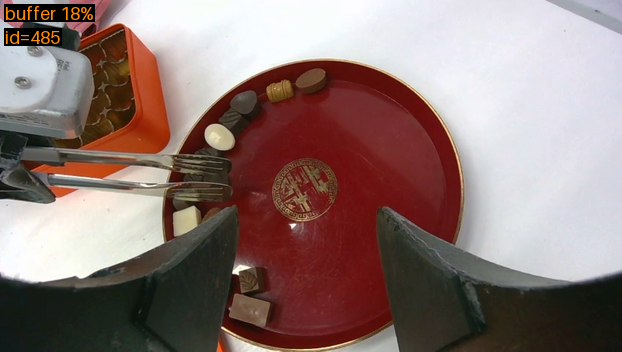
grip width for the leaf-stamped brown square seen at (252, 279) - 2.4 centimeters
